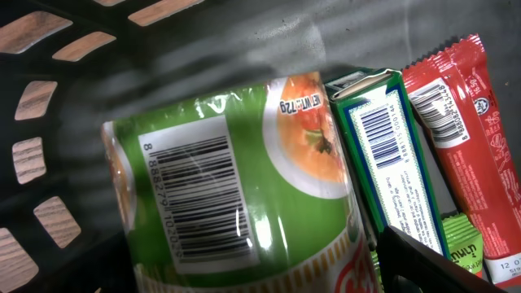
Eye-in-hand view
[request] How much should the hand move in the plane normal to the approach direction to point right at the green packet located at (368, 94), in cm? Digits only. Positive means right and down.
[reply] (+3.8, -4.9)
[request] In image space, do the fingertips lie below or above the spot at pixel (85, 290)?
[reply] above
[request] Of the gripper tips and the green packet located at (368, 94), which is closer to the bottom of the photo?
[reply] the gripper tips
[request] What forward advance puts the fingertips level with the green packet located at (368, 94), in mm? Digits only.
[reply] 19
